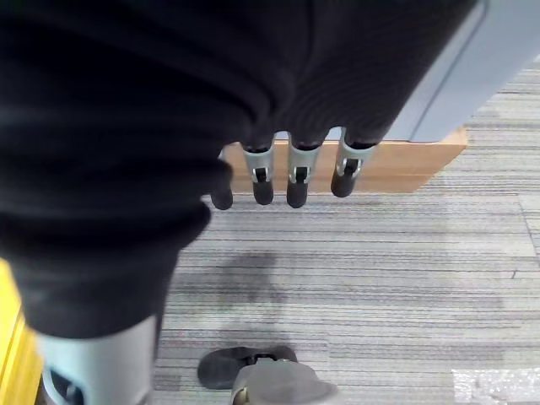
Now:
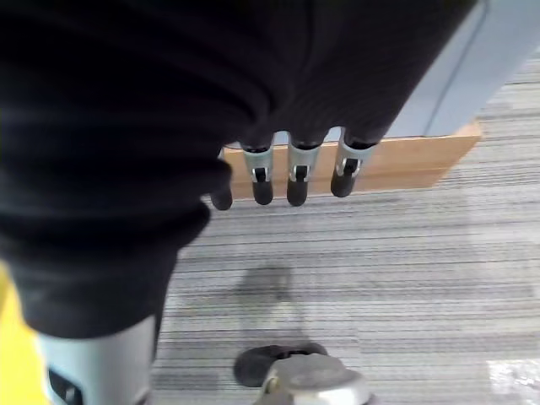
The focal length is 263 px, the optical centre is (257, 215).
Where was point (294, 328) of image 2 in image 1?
[263, 330]
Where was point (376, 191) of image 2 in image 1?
[358, 193]
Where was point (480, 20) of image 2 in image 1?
[480, 22]
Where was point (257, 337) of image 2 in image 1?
[225, 337]
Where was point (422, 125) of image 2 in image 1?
[408, 130]
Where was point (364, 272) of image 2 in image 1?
[339, 276]
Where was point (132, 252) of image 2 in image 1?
on the gripper
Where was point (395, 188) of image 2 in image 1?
[377, 191]
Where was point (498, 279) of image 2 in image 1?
[469, 289]
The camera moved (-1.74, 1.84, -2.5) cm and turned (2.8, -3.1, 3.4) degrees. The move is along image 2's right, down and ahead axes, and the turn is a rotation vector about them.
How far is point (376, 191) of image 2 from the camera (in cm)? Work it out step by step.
Same point in image 1: (358, 193)
Lens distortion: small
With the camera's turn undone = (358, 193) rotated by (-2.8, 3.1, -3.4) degrees = (373, 199)
Parallax in y = 199 - 191 = 8 px, too small to triangulate
Depth by eye ~ 57.9 cm
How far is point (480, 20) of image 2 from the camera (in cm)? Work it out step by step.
Same point in image 1: (480, 22)
Lens distortion: small
With the camera's turn undone = (480, 22) rotated by (-2.8, 3.1, -3.4) degrees = (485, 19)
Parallax in x = 485 - 480 = 5 px, too small to triangulate
Depth by eye ~ 25.6 cm
